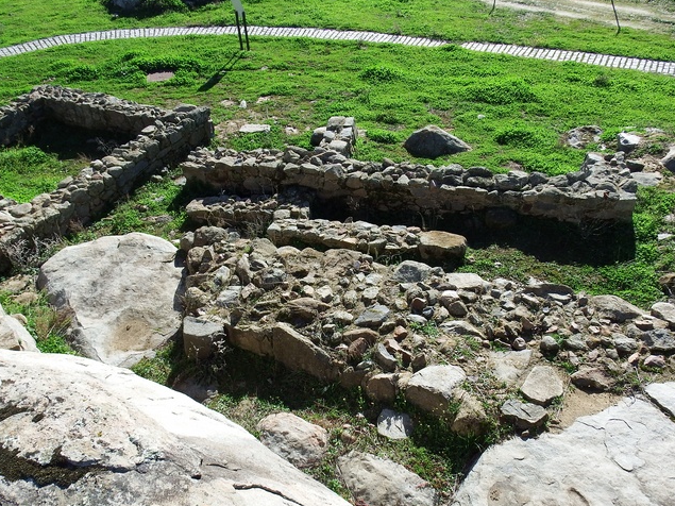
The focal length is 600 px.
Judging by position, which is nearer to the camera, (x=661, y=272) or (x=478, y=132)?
(x=661, y=272)

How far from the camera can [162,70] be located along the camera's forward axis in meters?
16.2

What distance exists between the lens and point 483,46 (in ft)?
55.0

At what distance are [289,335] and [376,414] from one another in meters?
1.23

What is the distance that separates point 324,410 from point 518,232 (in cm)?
467

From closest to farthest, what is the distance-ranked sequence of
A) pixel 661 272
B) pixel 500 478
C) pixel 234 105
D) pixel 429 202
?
pixel 500 478 < pixel 661 272 < pixel 429 202 < pixel 234 105

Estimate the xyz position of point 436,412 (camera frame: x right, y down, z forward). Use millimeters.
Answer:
(935, 1515, 5657)

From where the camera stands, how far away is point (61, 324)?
735cm

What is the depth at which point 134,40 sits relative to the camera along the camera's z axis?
60.7 ft

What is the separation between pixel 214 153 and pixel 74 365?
7.09 m

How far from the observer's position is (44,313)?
7560 millimetres

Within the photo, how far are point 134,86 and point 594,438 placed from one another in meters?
13.9

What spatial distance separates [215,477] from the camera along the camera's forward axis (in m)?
2.96

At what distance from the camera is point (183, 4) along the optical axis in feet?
68.6

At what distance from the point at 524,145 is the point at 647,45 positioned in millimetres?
7532

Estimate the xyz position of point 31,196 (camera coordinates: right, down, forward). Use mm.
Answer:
(-5800, -1077, 11177)

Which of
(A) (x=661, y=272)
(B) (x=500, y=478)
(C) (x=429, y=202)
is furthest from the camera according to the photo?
(C) (x=429, y=202)

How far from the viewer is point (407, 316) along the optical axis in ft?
22.0

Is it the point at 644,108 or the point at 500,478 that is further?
the point at 644,108

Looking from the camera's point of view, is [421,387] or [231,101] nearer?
[421,387]

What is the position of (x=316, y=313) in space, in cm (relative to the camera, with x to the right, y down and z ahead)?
(-24, 67, 664)

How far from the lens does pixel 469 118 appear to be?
12.7 m

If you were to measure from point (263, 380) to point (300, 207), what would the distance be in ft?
12.7
